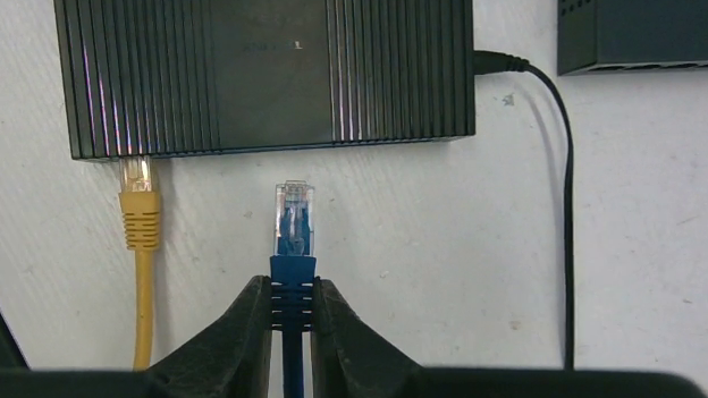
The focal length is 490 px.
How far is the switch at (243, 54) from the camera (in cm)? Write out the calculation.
True size: about 13.8 cm
Edges: (60, 59), (472, 50)
Size in the image = sqrt((472 - 60)^2 + (59 - 50)^2) = 412 px
Depth = focal length * true size / size in the image = 490 * 13.8 / 412 = 16.4 cm
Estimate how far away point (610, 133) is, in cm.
20.2
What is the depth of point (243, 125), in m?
0.168
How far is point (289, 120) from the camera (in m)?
0.169
